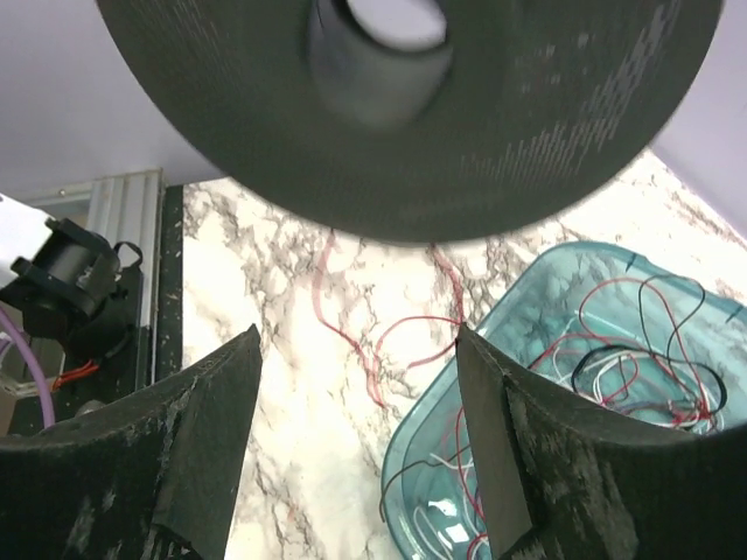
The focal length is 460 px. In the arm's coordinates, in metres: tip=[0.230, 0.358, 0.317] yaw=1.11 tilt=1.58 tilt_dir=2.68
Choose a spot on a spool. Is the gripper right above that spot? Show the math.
Spool: at (467, 130)
Spot straight below the gripper: (359, 541)
Offset right in the picture ≈ 0.036 m
Offset up in the picture ≈ 0.059 m
Picture right, in the arm's axes = (cos(yaw), sin(yaw)) = (cos(1.11), sin(1.11)) = (0.445, 0.896)
Picture up, in the arm's axes = (-sin(yaw), cos(yaw)) = (-0.896, 0.445)
Move = offset right × picture right + offset up × picture up = 0.036 × (0.445, 0.896) + 0.059 × (-0.896, 0.445) = (-0.037, 0.059) m
Target = tip + move = (0.230, 0.358) + (-0.037, 0.059) = (0.193, 0.417) m
Length of the move = √((-0.037)² + 0.059²) = 0.070 m
Lined up (within 0.02 m)? 0.070 ≥ 0.02, so no
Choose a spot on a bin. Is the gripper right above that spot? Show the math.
Bin: at (438, 468)
Spot straight below the gripper: (359, 541)
Offset right in the picture ≈ 0.068 m
Offset up in the picture ≈ 0.053 m
Picture right, in the arm's axes = (cos(yaw), sin(yaw)) = (cos(1.11), sin(1.11)) = (0.445, 0.896)
Picture up, in the arm's axes = (-sin(yaw), cos(yaw)) = (-0.896, 0.445)
Move = offset right × picture right + offset up × picture up = 0.068 × (0.445, 0.896) + 0.053 × (-0.896, 0.445) = (-0.017, 0.085) m
Target = tip + move = (0.230, 0.358) + (-0.017, 0.085) = (0.213, 0.443) m
Length of the move = √((-0.017)² + 0.085²) = 0.087 m
Lined up (within 0.02 m)? 0.087 ≥ 0.02, so no
